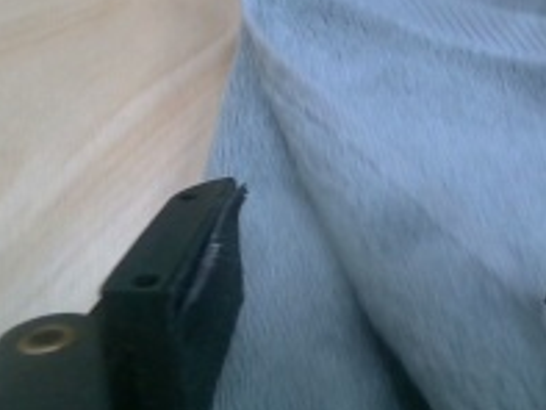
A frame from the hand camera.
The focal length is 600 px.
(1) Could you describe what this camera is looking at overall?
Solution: A soft, light blue cloth with a raised fold lies on a pale surface with a wood-like grain. A black mechanical part with a brass-coloured ring reaches in from the lower left. The view is close up and a little blurry.
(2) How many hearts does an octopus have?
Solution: Three hearts
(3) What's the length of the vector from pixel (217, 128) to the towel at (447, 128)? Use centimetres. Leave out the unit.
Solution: 6.8
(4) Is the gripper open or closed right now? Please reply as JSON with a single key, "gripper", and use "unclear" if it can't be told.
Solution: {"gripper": "unclear"}
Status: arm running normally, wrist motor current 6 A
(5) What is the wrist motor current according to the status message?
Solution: The wrist motor current is 6 A.
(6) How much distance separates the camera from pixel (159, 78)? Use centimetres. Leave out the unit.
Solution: 17.2
